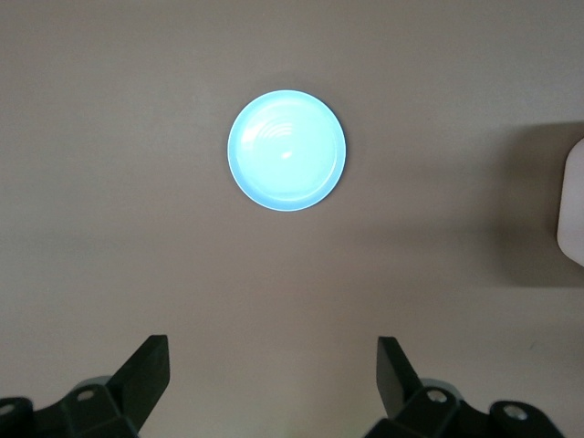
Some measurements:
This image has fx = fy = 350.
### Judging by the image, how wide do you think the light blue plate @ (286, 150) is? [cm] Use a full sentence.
The light blue plate @ (286, 150) is approximately 18.4 cm in width.

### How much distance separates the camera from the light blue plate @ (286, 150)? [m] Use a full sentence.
The light blue plate @ (286, 150) lies at roughly 0.565 m from the camera.

